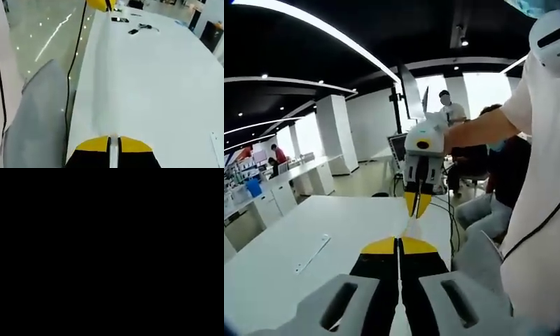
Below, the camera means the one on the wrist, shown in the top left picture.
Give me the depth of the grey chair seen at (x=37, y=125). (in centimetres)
31.2 centimetres.

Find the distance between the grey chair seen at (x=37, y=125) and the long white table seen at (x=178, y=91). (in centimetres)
62.1 centimetres.

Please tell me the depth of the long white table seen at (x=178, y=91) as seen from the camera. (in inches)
25.0 inches.

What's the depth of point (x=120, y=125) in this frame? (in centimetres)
46.6 centimetres.

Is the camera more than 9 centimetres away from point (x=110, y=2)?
Yes.

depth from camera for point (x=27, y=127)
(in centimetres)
27.8 centimetres.

